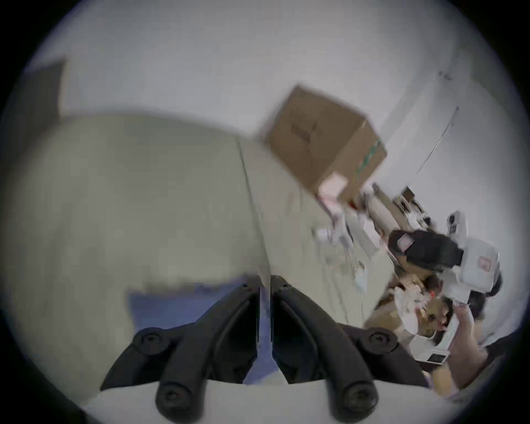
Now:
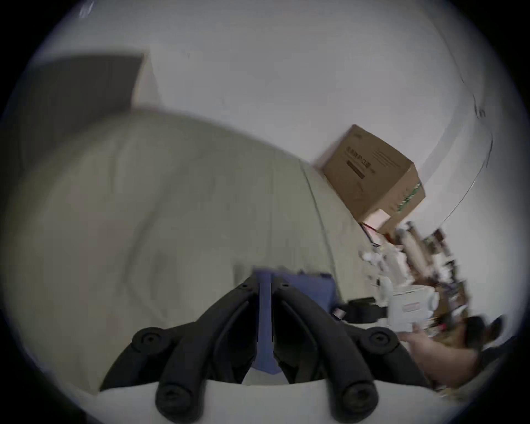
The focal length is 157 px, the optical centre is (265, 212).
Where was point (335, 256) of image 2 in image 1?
[270, 243]
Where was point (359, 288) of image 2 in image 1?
[313, 276]
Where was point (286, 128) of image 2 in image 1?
[217, 103]
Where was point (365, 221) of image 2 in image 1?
[321, 190]
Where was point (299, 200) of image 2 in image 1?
[221, 180]
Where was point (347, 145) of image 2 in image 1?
[292, 106]
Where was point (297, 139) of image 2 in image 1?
[232, 113]
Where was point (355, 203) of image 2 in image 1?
[305, 172]
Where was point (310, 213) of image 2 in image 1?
[237, 194]
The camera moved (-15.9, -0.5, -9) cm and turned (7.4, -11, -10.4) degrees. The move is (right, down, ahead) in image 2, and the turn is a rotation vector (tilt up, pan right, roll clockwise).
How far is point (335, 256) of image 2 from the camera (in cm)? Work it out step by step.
Same point in image 1: (270, 243)
Lens distortion: too large to triangulate
Depth by eye ≈ 46.3 cm
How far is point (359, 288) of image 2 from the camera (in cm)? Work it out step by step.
Same point in image 1: (313, 276)
Lens distortion: too large to triangulate
Depth by eye ≈ 41.4 cm
